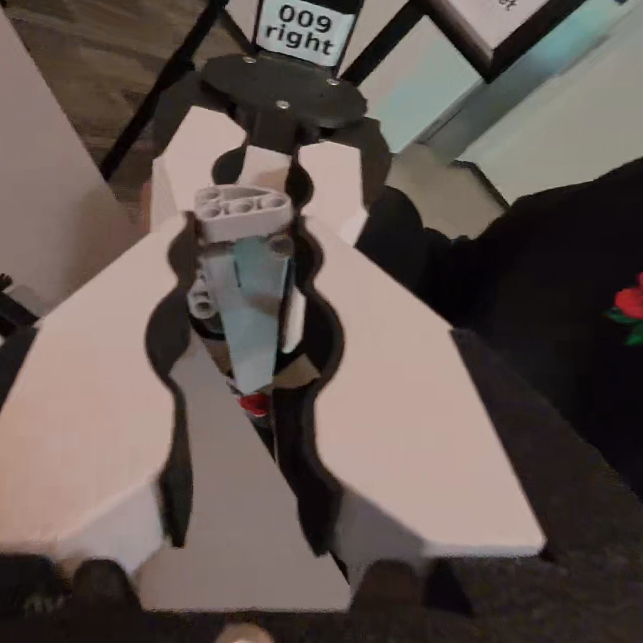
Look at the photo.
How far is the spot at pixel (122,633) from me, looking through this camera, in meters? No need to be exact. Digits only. 0.05
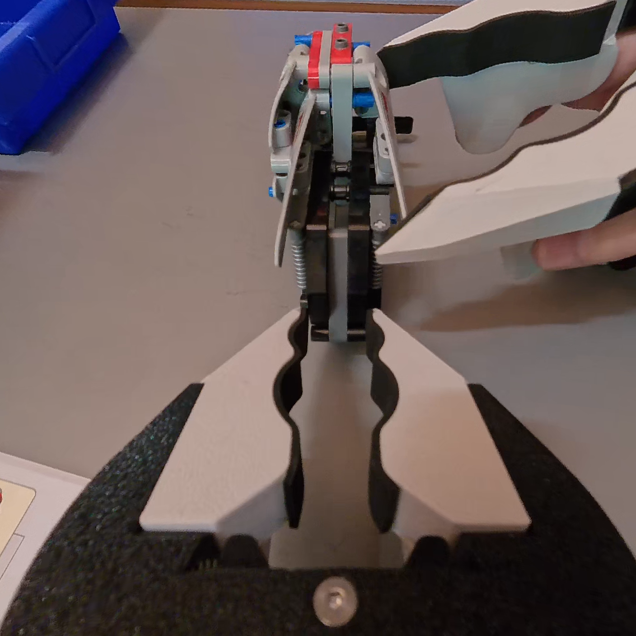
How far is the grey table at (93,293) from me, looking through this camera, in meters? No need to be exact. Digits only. 0.21
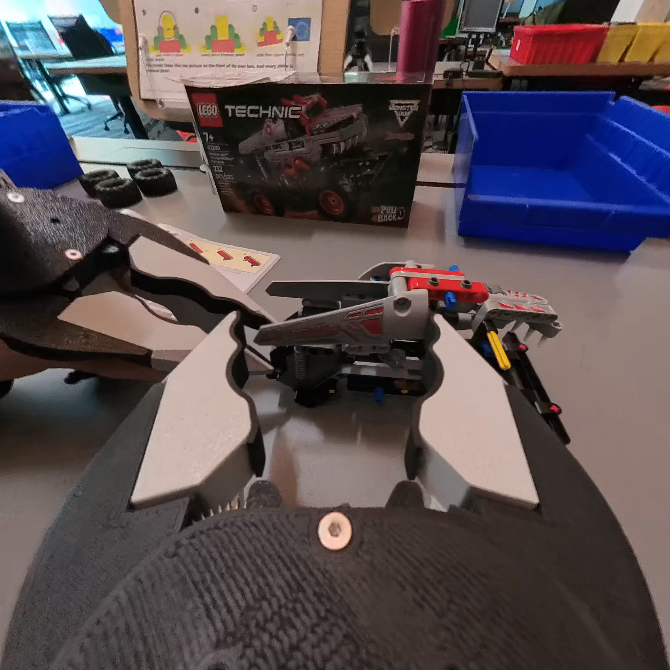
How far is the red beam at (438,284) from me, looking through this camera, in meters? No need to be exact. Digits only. 0.14
